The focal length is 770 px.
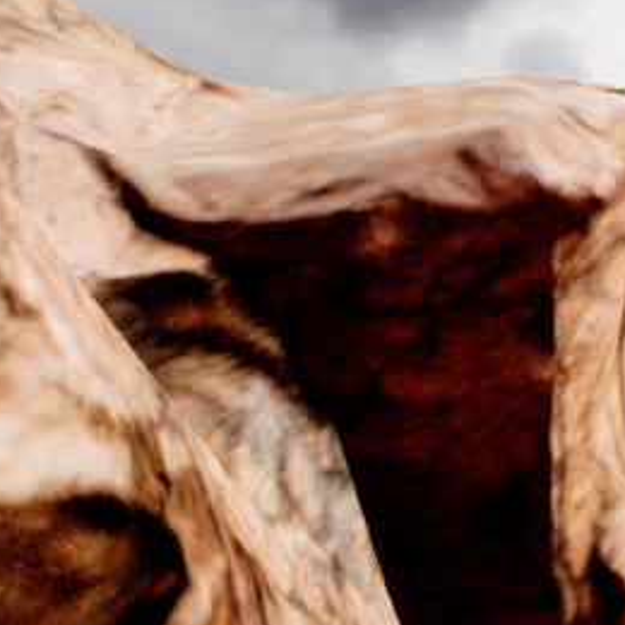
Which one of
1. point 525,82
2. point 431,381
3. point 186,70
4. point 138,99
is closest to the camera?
point 431,381

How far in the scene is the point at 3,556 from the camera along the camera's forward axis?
3.29 meters

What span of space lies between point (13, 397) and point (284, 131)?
549cm

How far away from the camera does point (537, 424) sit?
6.63 metres

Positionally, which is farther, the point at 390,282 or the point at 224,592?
the point at 390,282

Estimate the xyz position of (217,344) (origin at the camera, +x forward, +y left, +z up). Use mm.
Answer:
(6095, 756, -268)

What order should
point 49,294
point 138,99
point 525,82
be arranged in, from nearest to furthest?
point 49,294 → point 525,82 → point 138,99

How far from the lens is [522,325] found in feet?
20.8

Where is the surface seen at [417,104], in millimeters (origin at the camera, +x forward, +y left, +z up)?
(7875, -1048, 2073)

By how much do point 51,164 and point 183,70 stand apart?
35.0 feet

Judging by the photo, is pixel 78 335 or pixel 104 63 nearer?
pixel 78 335

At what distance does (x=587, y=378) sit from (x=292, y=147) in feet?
11.4

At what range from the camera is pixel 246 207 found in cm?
675

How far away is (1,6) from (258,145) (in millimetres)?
8875

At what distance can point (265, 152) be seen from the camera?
722 cm

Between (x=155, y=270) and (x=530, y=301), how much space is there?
10.1ft

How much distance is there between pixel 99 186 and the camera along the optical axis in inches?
268

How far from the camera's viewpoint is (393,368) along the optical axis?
6.56 metres

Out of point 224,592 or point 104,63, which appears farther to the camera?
point 104,63

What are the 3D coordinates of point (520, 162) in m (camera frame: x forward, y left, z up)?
(6.30, -1.68, 1.20)

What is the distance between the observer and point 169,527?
3.98 metres

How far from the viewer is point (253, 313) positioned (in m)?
6.19

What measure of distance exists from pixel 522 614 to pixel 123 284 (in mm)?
4921
